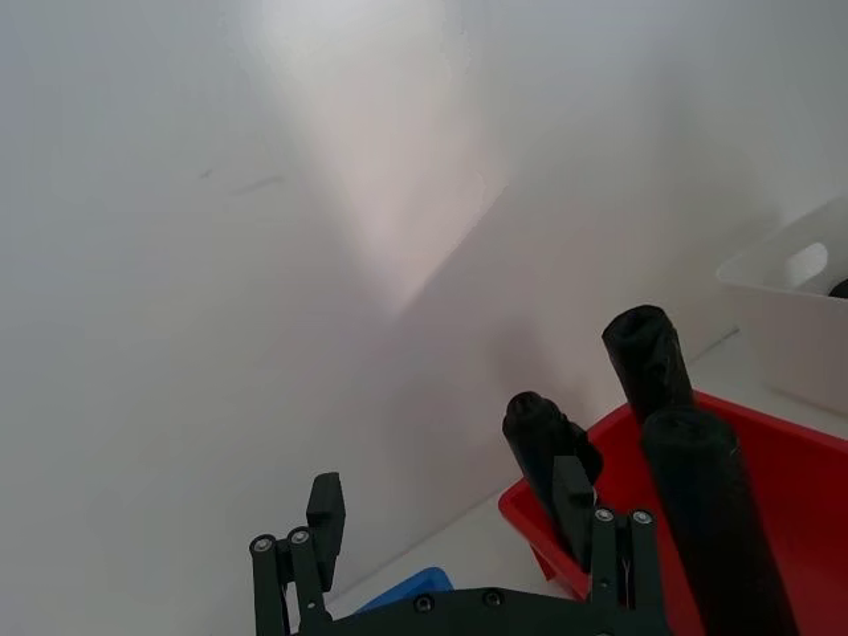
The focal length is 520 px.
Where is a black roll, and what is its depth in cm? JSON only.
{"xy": [690, 447], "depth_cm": 22.2}
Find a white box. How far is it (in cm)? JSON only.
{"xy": [796, 330], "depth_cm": 40.0}
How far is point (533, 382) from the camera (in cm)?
49.9
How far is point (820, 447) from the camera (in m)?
0.31
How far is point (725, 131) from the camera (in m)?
0.53
